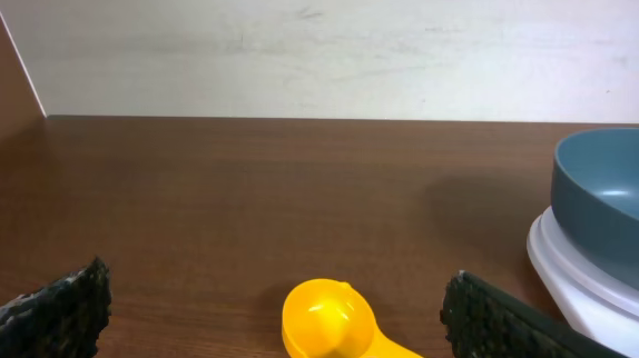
**Question:** How far are the gripper fingertips from the yellow scoop (inches)? Answer in a sentence.
**Answer:** That's about 7.8 inches.

**Question:** how much to nudge the hand left or right for the white scale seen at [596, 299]
Give it in inches. Tell me briefly.
**Answer:** 8.9 inches right, more or less.

**Question:** Must the end effector translate rightward to align with the bowl seen at [596, 171]? (Y/N)
**Answer:** Y

**Question:** How should the TCP move vertically in its camera image, up or down, to point straight at the white scale? Tell me briefly.
**Answer:** Down, in the camera frame.

**Question:** The white scale: how far in front of the fingers, along the direction the hand points (inches)? Tell me briefly.
**Answer:** Around 4.7 inches forward.

